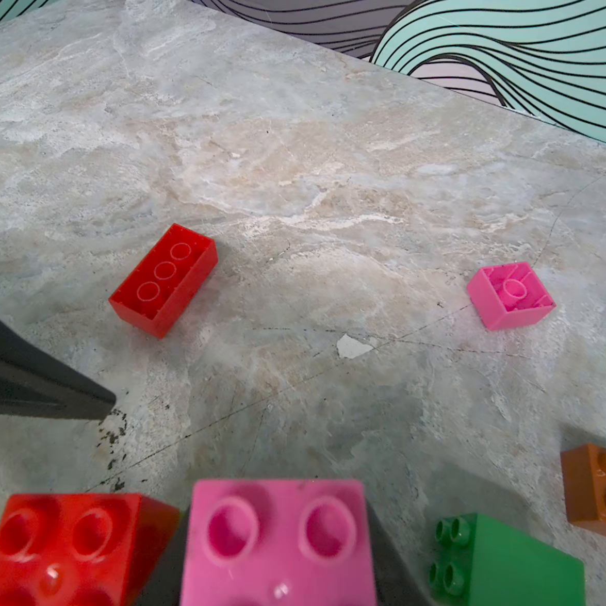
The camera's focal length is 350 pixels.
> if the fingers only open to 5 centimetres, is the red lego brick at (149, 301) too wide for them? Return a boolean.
False
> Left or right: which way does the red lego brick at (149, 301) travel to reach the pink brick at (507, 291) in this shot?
Right.
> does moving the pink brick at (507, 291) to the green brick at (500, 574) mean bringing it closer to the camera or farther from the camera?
Closer.
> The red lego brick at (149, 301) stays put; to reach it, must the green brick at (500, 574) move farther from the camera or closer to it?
Farther.
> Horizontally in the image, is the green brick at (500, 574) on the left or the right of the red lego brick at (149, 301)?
Right.
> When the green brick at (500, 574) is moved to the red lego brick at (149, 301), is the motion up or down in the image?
Up.
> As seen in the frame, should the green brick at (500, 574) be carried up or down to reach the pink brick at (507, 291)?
Up.
